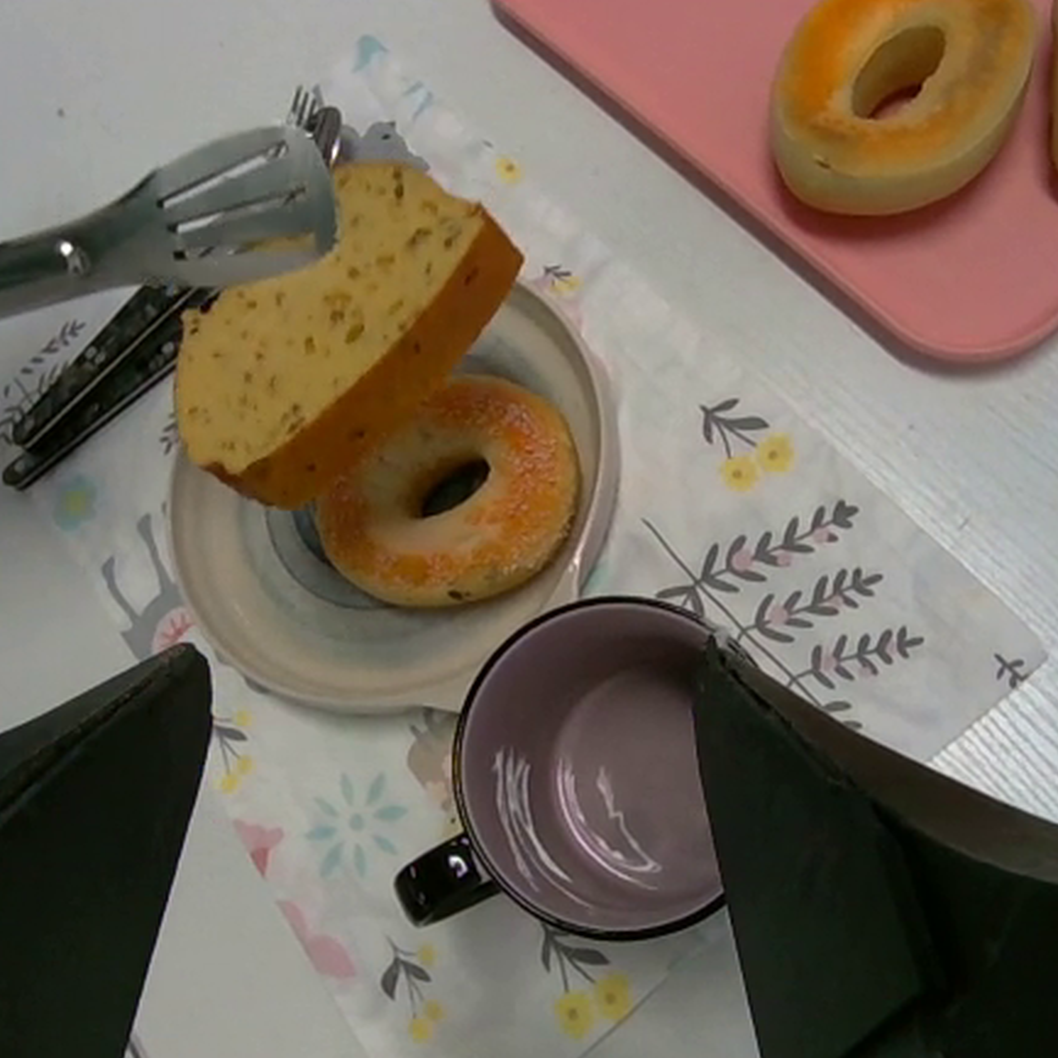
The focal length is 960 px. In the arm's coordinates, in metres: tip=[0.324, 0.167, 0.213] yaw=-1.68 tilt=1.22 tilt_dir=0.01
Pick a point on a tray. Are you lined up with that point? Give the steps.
Tray: pixel (971, 279)
Where the gripper would land if lowered straight down: (641, 778)
Gap right in the image ≈ 0.122 m
Gap up in the image ≈ 0.168 m
Image right, in the arm's axes = (cos(yaw), sin(yaw)) = (cos(-1.68), sin(-1.68)) = (-0.109, -0.994)
Image up, in the arm's axes = (-sin(yaw), cos(yaw)) = (0.994, -0.109)
Move = gap right × image right + gap up × image up = 0.122 × (-0.109, -0.994) + 0.168 × (0.994, -0.109) = (0.154, -0.140) m
New position = tip + move = (0.324, 0.167) + (0.154, -0.140) = (0.478, 0.027) m
Distance to move = √(0.154² + (-0.140)²) = 0.208 m
Lined up (within 0.02 m)? 0.208 ≥ 0.02, so no
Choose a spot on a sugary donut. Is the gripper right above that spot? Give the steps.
Sugary donut: pixel (472, 550)
Where the gripper would land if lowered straight down: (641, 778)
Gap right in the image ≈ -0.050 m
Gap up in the image ≈ 0.075 m
Image right, in the arm's axes = (cos(yaw), sin(yaw)) = (cos(-1.68), sin(-1.68)) = (-0.109, -0.994)
Image up, in the arm's axes = (-sin(yaw), cos(yaw)) = (0.994, -0.109)
Move = gap right × image right + gap up × image up = -0.050 × (-0.109, -0.994) + 0.075 × (0.994, -0.109) = (0.080, 0.042) m
New position = tip + move = (0.324, 0.167) + (0.080, 0.042) = (0.404, 0.209) m
Distance to move = √(0.080² + 0.042²) = 0.090 m
Lined up (within 0.02 m)? 0.090 ≥ 0.02, so no
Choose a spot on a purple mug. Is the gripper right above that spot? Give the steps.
Purple mug: pixel (575, 746)
Where the gripper would land if lowered straight down: (641, 778)
Gap right in the image ≈ -0.020 m
Gap up in the image ≈ 0.011 m
Image right, in the arm's axes = (cos(yaw), sin(yaw)) = (cos(-1.68), sin(-1.68)) = (-0.109, -0.994)
Image up, in the arm's axes = (-sin(yaw), cos(yaw)) = (0.994, -0.109)
Move = gap right × image right + gap up × image up = -0.020 × (-0.109, -0.994) + 0.011 × (0.994, -0.109) = (0.013, 0.019) m
New position = tip + move = (0.324, 0.167) + (0.013, 0.019) = (0.337, 0.186) m
Distance to move = √(0.013² + 0.019²) = 0.023 m
Lined up (within 0.02 m)? 0.023 ≥ 0.02, so no
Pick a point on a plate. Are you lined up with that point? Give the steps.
Plate: pixel (272, 604)
Where the gripper would land if lowered straight down: (641, 778)
Gap right in the image ≈ -0.146 m
Gap up in the image ≈ 0.072 m
Image right, in the arm's axes = (cos(yaw), sin(yaw)) = (cos(-1.68), sin(-1.68)) = (-0.109, -0.994)
Image up, in the arm's axes = (-sin(yaw), cos(yaw)) = (0.994, -0.109)
Move = gap right × image right + gap up × image up = -0.146 × (-0.109, -0.994) + 0.072 × (0.994, -0.109) = (0.087, 0.137) m
New position = tip + move = (0.324, 0.167) + (0.087, 0.137) = (0.411, 0.304) m
Distance to move = √(0.087² + 0.137²) = 0.162 m
Lined up (within 0.02 m)? 0.162 ≥ 0.02, so no
